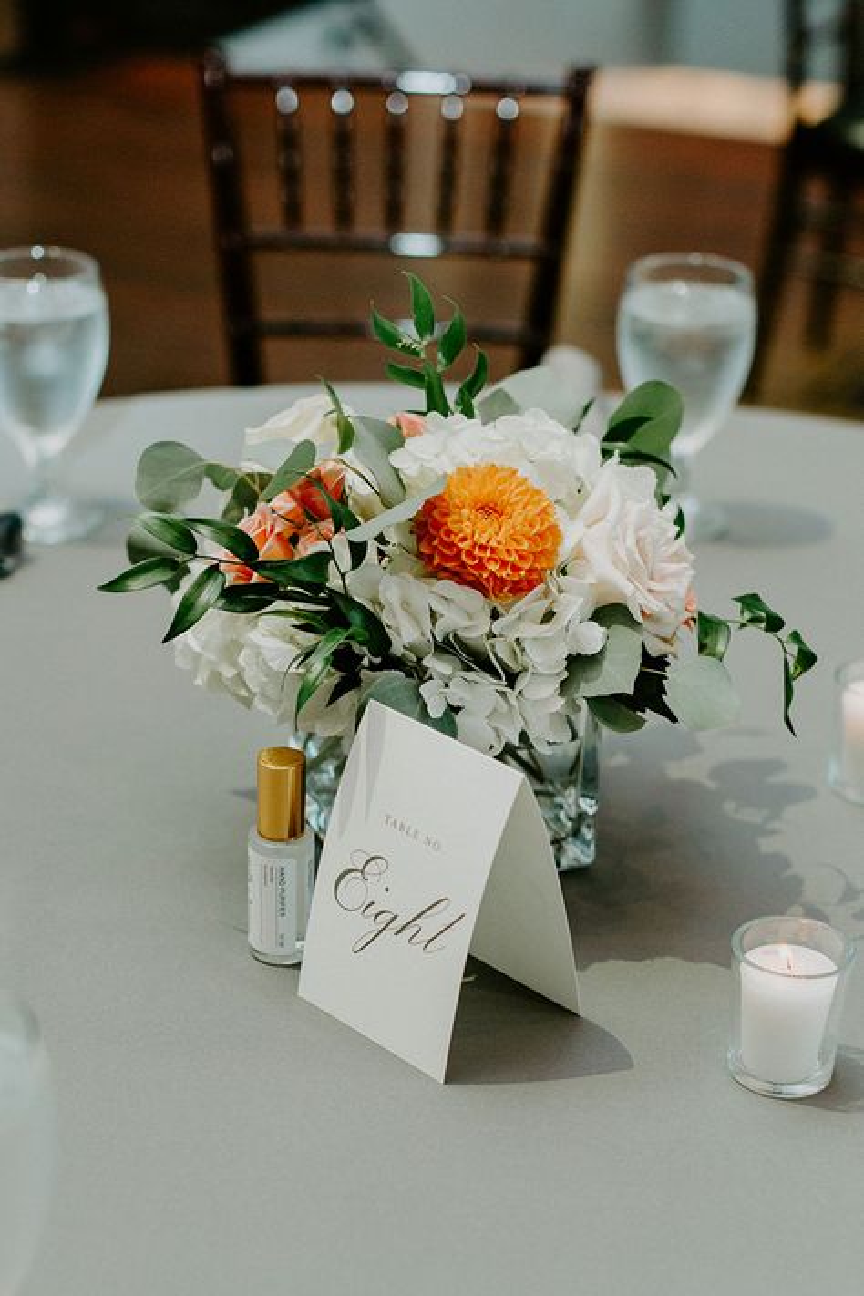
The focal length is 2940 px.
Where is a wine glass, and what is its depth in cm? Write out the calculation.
Pixel: (691, 354)
Opposite edges: (684, 256), (702, 536)
Apparent size = √((702 - 684)² + (536 - 256)²) = 281 px
Actual size ≈ 15.5 cm
Distance = focal length × actual size / apparent size = 2940 × 15.5 / 281 = 162.2 cm
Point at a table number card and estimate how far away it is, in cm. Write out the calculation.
Pixel: (431, 888)
Opposite edges: (423, 1070), (434, 731)
Apparent size = √((434 - 423)² + (1070 - 731)²) = 339 px
Actual size ≈ 13.2 cm
Distance = focal length × actual size / apparent size = 2940 × 13.2 / 339 = 114.5 cm
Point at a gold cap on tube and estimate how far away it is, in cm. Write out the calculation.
Pixel: (281, 793)
Opposite edges: (281, 748), (281, 841)
Apparent size = 841 - 748 = 93 px
Actual size ≈ 3.7 cm
Distance = focal length × actual size / apparent size = 2940 × 3.7 / 93 = 117.0 cm
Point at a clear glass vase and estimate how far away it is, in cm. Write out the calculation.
Pixel: (544, 775)
Opposite edges: (307, 775), (598, 793)
Apparent size = √((598 - 307)² + (793 - 775)²) = 292 px
Actual size ≈ 12.5 cm
Distance = focal length × actual size / apparent size = 2940 × 12.5 / 292 = 125.9 cm
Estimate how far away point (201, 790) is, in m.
1.33
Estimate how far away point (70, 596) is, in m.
1.52
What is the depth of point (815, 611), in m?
1.52
